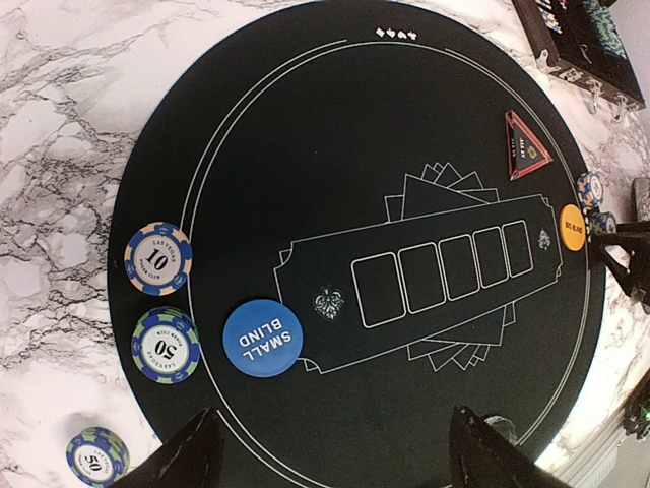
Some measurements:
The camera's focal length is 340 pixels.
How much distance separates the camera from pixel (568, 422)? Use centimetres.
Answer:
Roughly 29.4 cm.
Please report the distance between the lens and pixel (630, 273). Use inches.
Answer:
It's roughly 10.2 in from the lens.
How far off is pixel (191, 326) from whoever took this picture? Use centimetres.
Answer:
It's 17.8 cm away.
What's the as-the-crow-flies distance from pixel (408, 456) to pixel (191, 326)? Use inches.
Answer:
Roughly 7.4 in in a straight line.
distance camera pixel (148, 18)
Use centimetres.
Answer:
19.2 cm, roughly.
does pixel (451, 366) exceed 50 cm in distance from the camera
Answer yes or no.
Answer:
no
